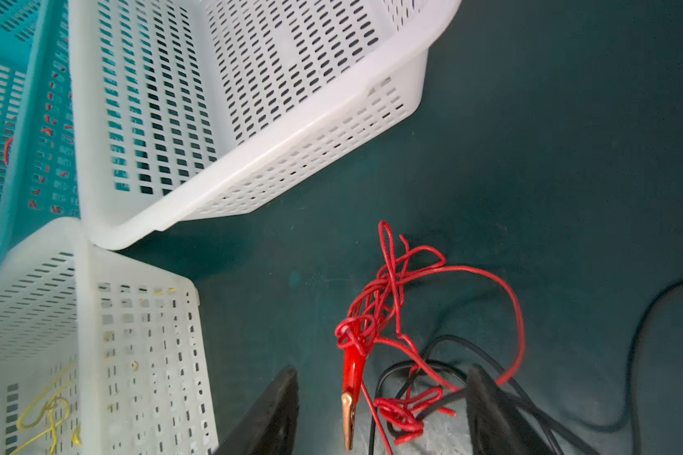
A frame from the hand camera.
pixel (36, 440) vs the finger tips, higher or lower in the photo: Lower.
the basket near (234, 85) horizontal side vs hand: Left.
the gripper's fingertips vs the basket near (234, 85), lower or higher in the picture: Lower.
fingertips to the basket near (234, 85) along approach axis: 10.5 inches.
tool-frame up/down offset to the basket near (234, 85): Up 3.1 inches.
